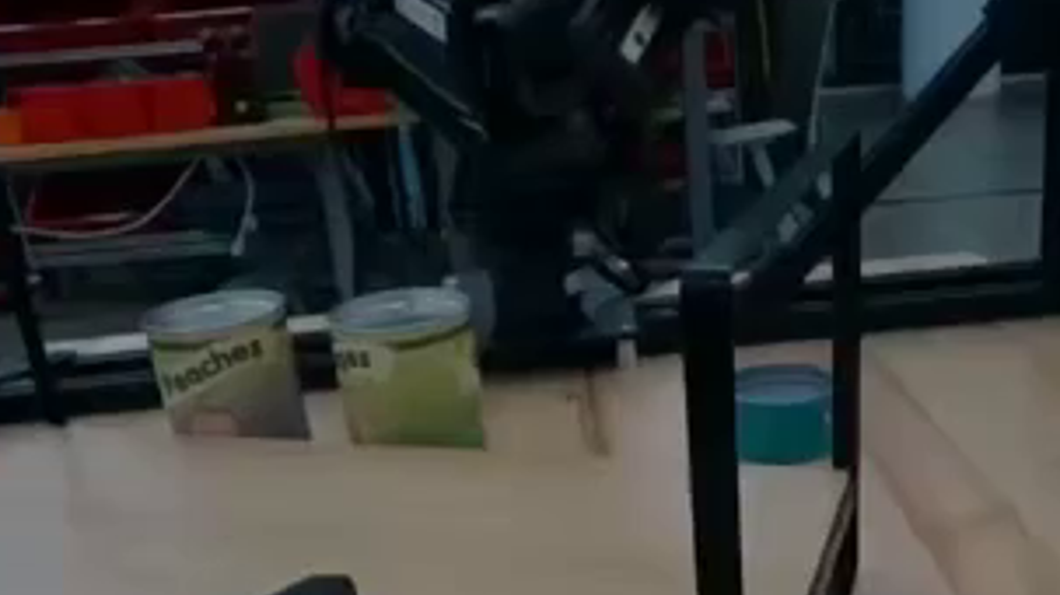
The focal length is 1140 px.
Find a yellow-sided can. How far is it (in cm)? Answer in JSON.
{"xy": [225, 362], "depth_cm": 53.6}
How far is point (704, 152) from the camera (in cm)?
291.7
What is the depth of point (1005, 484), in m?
0.54
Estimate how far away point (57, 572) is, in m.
0.42
